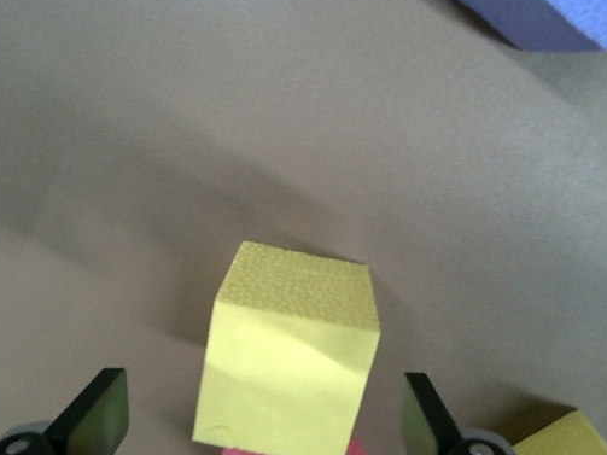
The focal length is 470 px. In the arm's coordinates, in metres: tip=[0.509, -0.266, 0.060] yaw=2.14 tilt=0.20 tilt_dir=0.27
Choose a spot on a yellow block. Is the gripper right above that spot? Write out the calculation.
Yellow block: pixel (295, 322)
Where the gripper would land: (267, 382)
Error right in the image ≈ 0.011 m
Error up in the image ≈ 0.024 m
Image right, in the arm's axes = (cos(yaw), sin(yaw)) = (cos(2.14), sin(2.14)) = (-0.539, 0.842)
Image up, in the arm's axes = (-sin(yaw), cos(yaw)) = (-0.842, -0.539)
Move = error right × image right + error up × image up = 0.011 × (-0.539, 0.842) + 0.024 × (-0.842, -0.539) = (-0.026, -0.004) m
Target = tip + move = (0.509, -0.266) + (-0.026, -0.004) = (0.483, -0.270) m
Distance to move = √((-0.026)² + (-0.004)²) = 0.026 m
Lined up (within 0.02 m)? 0.026 ≥ 0.02, so no
